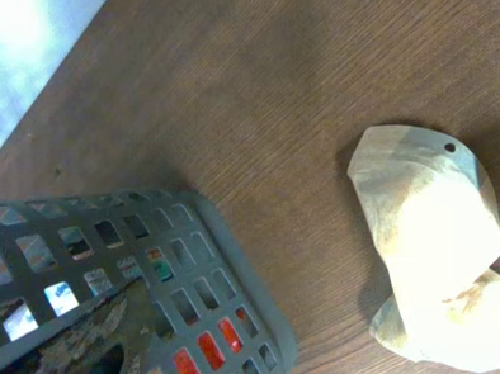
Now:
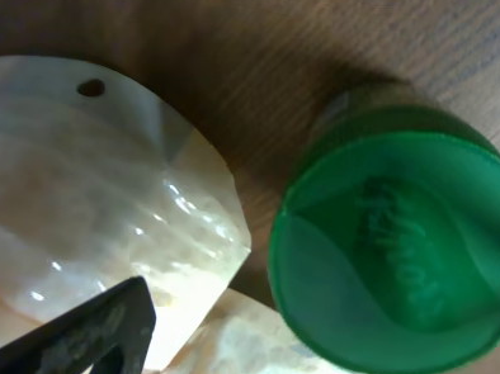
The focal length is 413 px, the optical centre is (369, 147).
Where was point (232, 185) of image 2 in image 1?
[497, 210]
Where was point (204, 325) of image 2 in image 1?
[475, 283]
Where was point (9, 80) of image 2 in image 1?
[410, 137]
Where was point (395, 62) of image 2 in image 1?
out of view
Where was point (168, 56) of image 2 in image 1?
[477, 134]
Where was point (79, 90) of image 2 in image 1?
[445, 147]
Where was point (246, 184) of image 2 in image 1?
out of view
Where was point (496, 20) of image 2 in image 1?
out of view
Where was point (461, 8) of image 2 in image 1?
out of view
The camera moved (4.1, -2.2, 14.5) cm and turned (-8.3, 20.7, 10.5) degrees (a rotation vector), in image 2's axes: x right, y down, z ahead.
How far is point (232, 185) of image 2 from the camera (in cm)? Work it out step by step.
Match in image 1: (497, 210)
Lens distortion: small
Without the rotation = (497, 210) rotated by (8.3, -20.7, -10.5) degrees = (347, 138)
Shift in x = 347 - 232 = 115 px
Pixels from centre = 347 - 369 = -22 px
Depth = (focal length * move right - pixels from centre * move ahead) / shift = (413 * 4.1 - (-22) * 14.5) / 115 = (1693.3 - (-319)) / 115 = 2012.3 / 115 = 17.5 cm
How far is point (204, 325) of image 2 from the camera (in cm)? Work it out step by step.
Match in image 1: (475, 283)
Lens distortion: small
Without the rotation = (475, 283) rotated by (8.3, -20.7, -10.5) degrees = (339, 209)
Shift in x = 339 - 204 = 135 px
Pixels from centre = 339 - 369 = -30 px
Depth = (focal length * move right - pixels from centre * move ahead) / shift = (413 * 4.1 - (-30) * 14.5) / 135 = (1693.3 - (-435)) / 135 = 2128.3 / 135 = 15.8 cm
